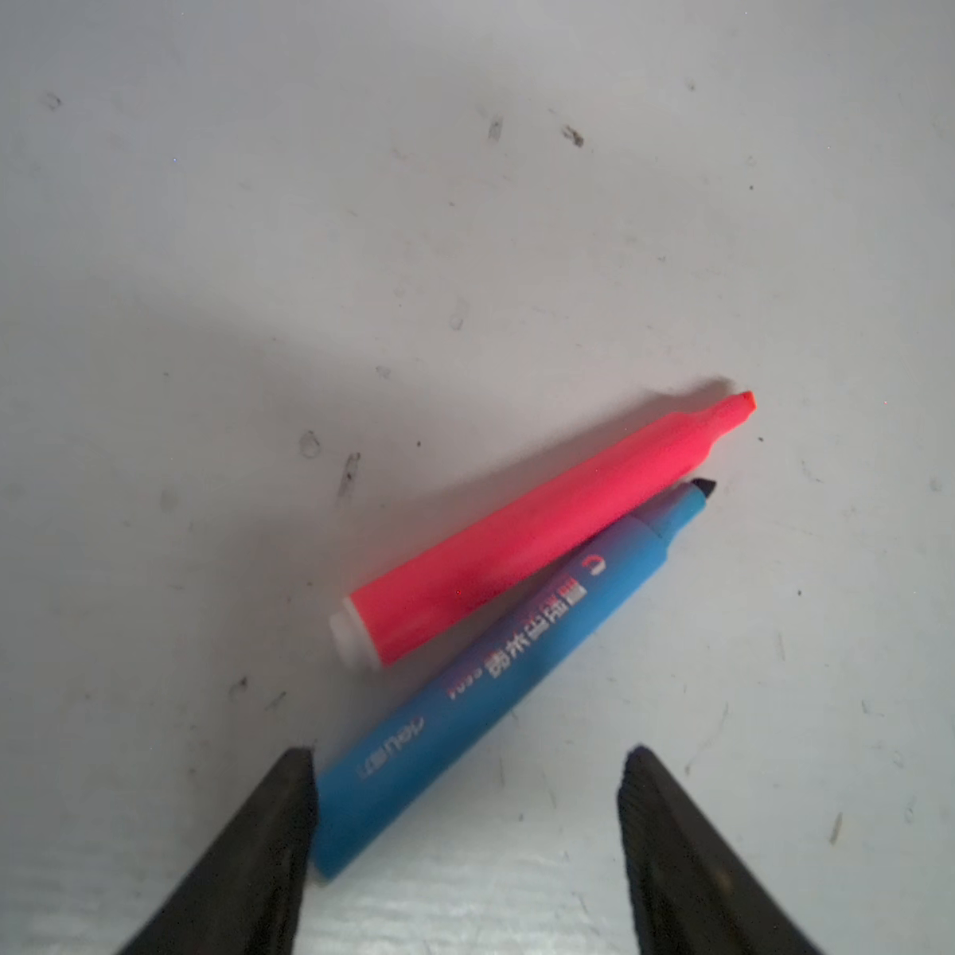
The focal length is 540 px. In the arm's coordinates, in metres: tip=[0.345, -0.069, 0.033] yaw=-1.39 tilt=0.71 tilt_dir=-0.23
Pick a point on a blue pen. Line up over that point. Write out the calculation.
Blue pen: at (368, 787)
Going straight down, the gripper lands at: (441, 756)
Offset right in the image ≈ -0.014 m
Offset up in the image ≈ -0.004 m
Image right, in the arm's axes = (cos(yaw), sin(yaw)) = (cos(-1.39), sin(-1.39)) = (0.180, -0.984)
Image up, in the arm's axes = (-sin(yaw), cos(yaw)) = (0.984, 0.180)
Move = offset right * image right + offset up * image up = -0.014 * (0.180, -0.984) + (-0.004) * (0.984, 0.180) = (-0.006, 0.013) m
Target = tip + move = (0.345, -0.069) + (-0.006, 0.013) = (0.339, -0.056) m
Length of the move = sqrt((-0.006)^2 + 0.013^2) = 0.014 m
Lined up already (within 0.02 m)? 0.014 < 0.02, so yes
